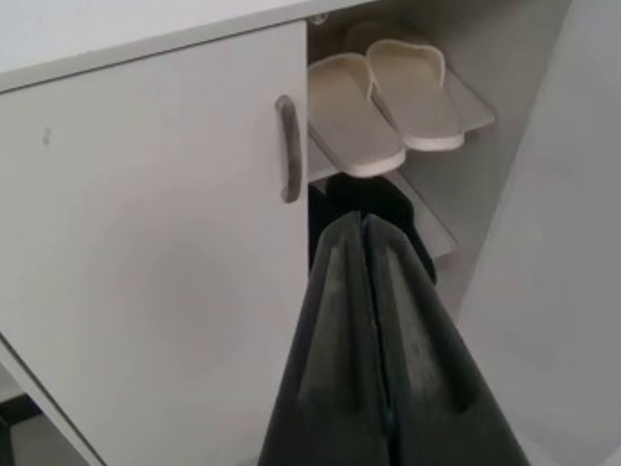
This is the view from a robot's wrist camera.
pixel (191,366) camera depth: 0.513 m
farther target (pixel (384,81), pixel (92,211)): pixel (384,81)
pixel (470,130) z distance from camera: 0.542 m
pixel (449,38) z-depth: 0.580 m
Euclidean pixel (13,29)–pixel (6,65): 0.028 m
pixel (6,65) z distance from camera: 0.269 m
